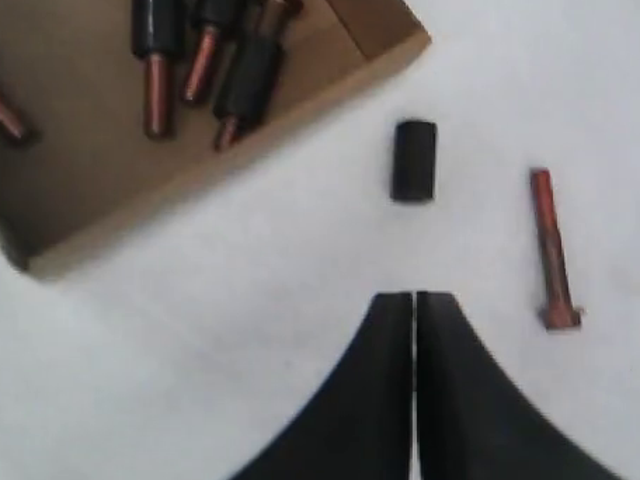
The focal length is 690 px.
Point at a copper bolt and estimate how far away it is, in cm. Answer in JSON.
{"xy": [560, 315], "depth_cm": 30.4}
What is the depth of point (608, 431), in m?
0.315
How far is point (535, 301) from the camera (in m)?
0.313
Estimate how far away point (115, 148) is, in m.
0.256
